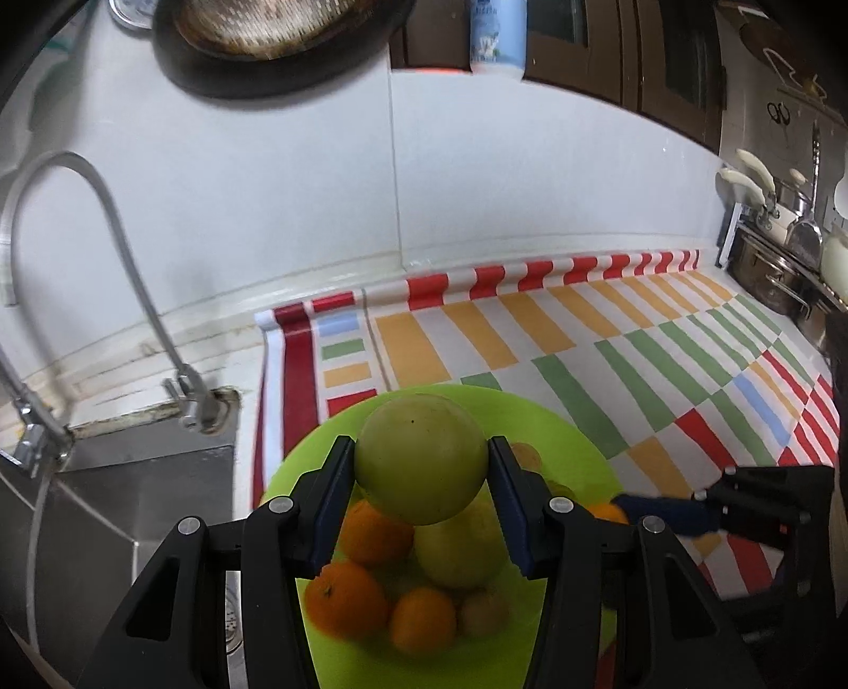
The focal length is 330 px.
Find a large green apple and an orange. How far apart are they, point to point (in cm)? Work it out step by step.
Large green apple: at (422, 455), depth ≈ 9.4 cm
Orange: at (422, 625), depth ≈ 10.8 cm
Difference in the image plane ≈ 8.8 cm
Depth difference = 10.8 − 9.4 = 1.4 cm
Distance = √(difference in the image plane² + depth difference²) = √(8.8² + 1.4²) = 8.9 cm
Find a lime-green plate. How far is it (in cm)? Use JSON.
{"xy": [498, 415], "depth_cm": 21.7}
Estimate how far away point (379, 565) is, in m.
0.14
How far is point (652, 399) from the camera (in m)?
0.24
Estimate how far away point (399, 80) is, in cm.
20.7
